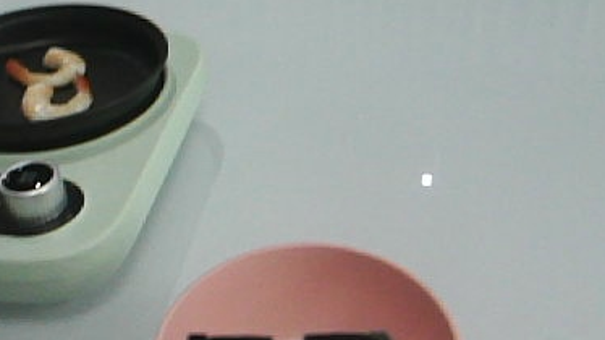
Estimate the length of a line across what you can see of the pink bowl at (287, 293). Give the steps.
True size ≈ 13.1 cm
Edge pixels: (166, 320), (452, 326)
Size in pixels = sqrt((452 - 166)^2 + (326 - 320)^2) = 286 px
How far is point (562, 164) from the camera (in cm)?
55.4
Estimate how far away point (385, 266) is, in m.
0.392
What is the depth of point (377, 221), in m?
0.512
